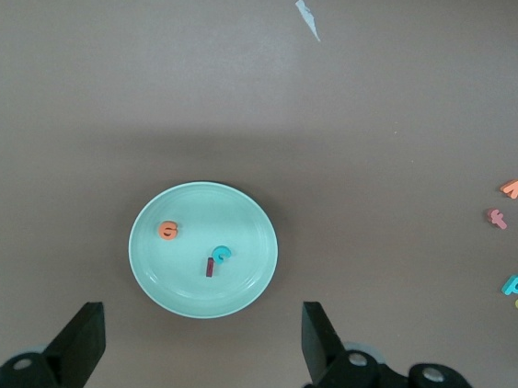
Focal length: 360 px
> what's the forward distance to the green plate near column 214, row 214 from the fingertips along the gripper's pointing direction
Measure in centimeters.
~31.7cm.
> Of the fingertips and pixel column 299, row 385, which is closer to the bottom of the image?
Pixel column 299, row 385.
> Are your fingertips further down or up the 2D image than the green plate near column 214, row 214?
Down.
